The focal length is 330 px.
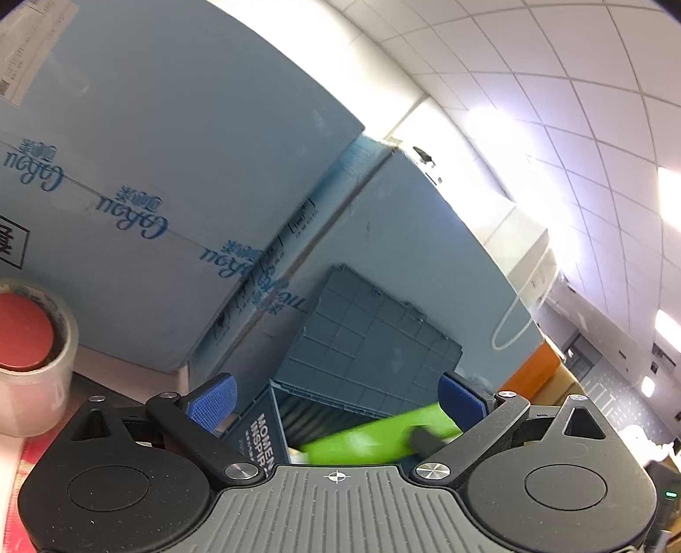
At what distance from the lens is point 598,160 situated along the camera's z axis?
77.27 inches

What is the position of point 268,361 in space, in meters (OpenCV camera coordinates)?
(-0.060, 0.070, 0.260)

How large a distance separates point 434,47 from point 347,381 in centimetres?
331.0

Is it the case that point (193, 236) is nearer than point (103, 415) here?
No

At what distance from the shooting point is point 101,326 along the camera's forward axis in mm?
212

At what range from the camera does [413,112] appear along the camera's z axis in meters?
3.623

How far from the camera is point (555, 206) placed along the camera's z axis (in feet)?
11.248

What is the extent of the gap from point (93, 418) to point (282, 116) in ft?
0.623

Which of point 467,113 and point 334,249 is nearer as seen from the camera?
point 334,249

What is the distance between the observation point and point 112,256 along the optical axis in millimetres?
190

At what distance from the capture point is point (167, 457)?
0.191ft

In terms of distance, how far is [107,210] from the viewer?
173mm

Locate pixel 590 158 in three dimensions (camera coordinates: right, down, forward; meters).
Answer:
(2.118, -1.051, 2.049)

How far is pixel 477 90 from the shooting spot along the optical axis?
105.01 inches

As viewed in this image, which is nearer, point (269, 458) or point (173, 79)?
point (173, 79)

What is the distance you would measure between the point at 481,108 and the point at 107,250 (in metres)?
3.686

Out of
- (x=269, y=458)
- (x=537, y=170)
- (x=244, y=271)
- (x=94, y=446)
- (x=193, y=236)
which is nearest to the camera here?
(x=94, y=446)

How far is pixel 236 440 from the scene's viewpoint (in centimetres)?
22.1

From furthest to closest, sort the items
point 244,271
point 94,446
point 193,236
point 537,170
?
1. point 537,170
2. point 244,271
3. point 193,236
4. point 94,446

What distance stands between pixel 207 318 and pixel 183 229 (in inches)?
3.17

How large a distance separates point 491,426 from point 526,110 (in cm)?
315.9

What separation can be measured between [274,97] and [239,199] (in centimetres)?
7.2

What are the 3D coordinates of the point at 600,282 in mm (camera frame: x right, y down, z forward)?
(3937, 12, 3807)
